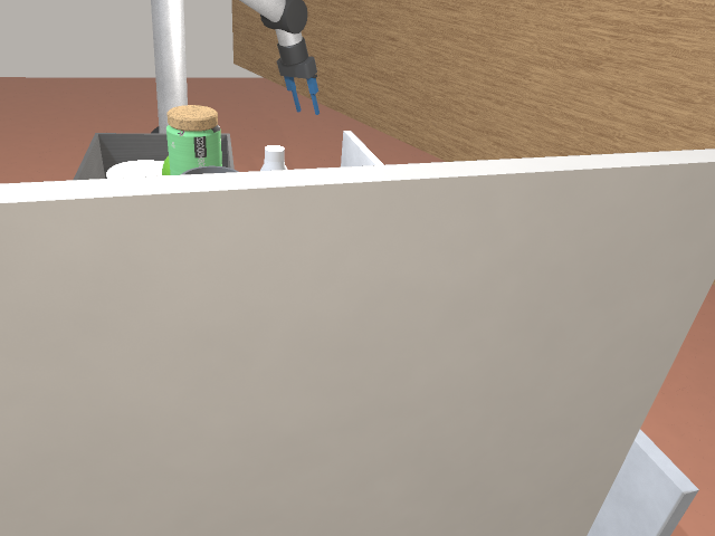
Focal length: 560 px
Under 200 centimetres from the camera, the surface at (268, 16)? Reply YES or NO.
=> YES.
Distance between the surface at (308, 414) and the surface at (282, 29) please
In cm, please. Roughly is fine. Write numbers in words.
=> One hundred twenty-nine centimetres.
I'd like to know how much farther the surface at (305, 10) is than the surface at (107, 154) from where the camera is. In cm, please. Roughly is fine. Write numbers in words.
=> Thirty centimetres.
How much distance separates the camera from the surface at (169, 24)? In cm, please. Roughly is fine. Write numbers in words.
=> One hundred twelve centimetres.
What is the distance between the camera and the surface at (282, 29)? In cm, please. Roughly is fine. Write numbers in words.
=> One hundred forty-two centimetres.
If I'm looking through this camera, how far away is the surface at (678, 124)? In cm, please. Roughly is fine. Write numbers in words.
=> Two hundred fifty-one centimetres.
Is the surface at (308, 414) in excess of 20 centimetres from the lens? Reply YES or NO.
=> YES.
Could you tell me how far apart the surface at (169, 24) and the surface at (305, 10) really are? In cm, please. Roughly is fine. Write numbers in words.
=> Forty-two centimetres.
